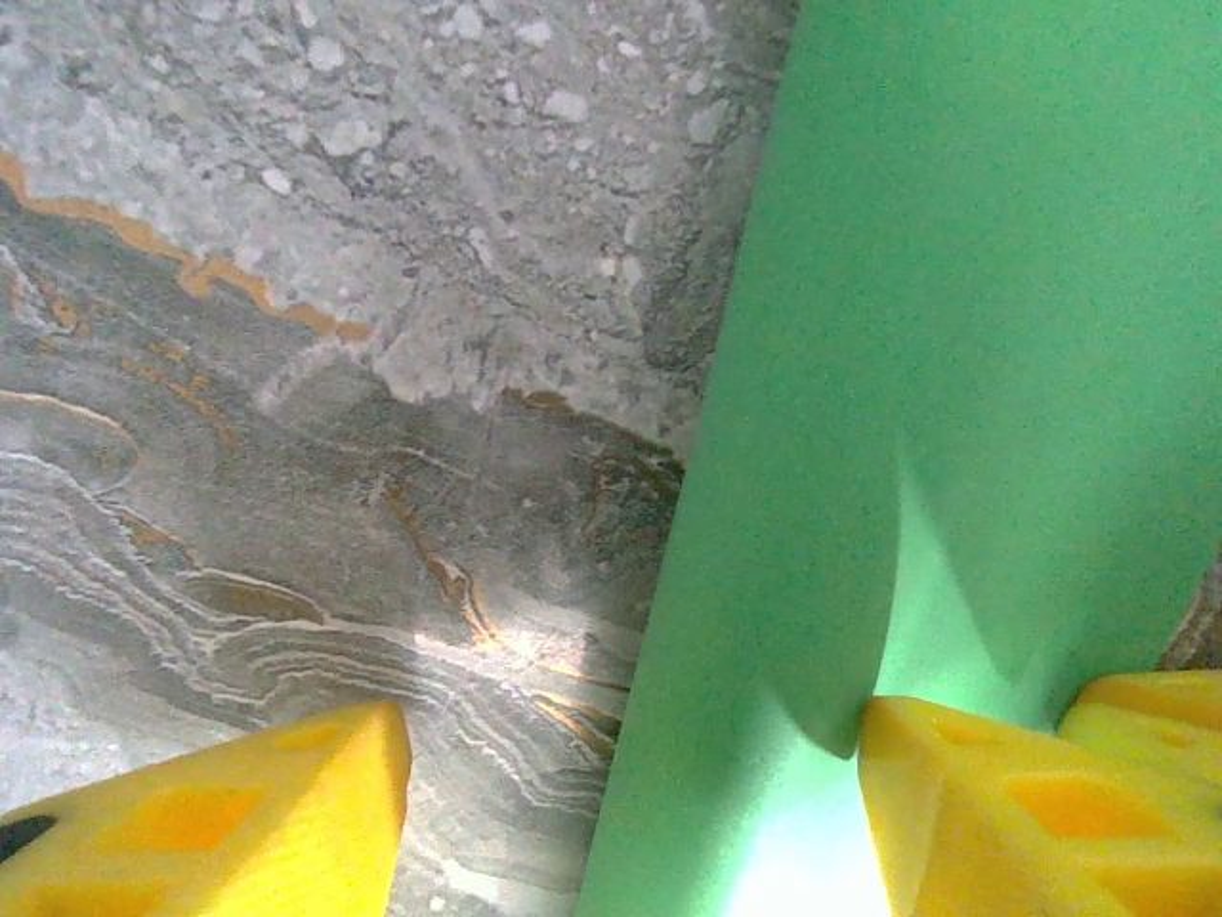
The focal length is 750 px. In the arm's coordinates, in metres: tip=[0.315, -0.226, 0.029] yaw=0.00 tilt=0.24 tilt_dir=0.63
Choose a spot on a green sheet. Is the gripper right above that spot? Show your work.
Green sheet: pixel (951, 501)
Going straight down, the gripper lands at: (613, 684)
Error right in the picture ≈ 0.045 m
Error up in the picture ≈ 0.026 m
Picture right, in the arm's axes = (cos(yaw), sin(yaw)) = (cos(0.00), sin(0.00)) = (1.000, 0.000)
Picture up, in the arm's axes = (-sin(yaw), cos(yaw)) = (0.000, 1.000)
Move = error right × picture right + error up × picture up = 0.045 × (1.000, 0.000) + 0.026 × (0.000, 1.000) = (0.045, 0.026) m
Goal = tip + move = (0.315, -0.226) + (0.045, 0.026) = (0.360, -0.200) m
Length of the move = √(0.045² + 0.026²) = 0.052 m
Lined up (within 0.02 m)? 0.052 ≥ 0.02, so no
